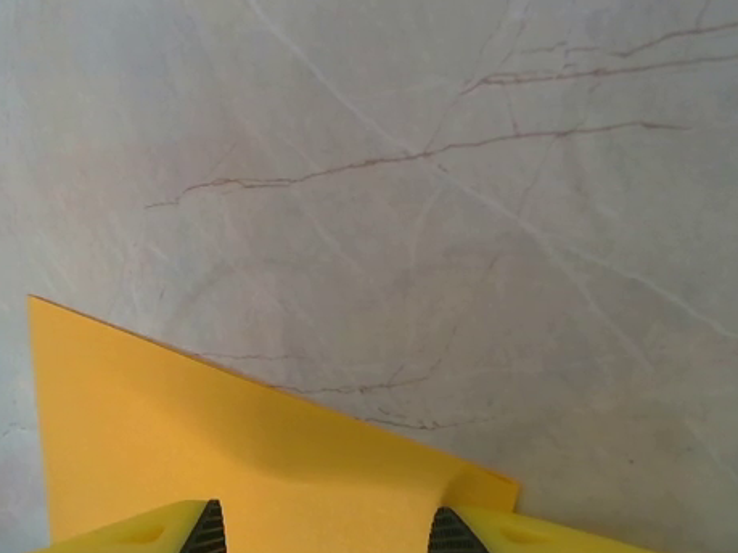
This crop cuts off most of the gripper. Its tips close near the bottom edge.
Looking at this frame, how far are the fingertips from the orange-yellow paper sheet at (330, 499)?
0.8 cm
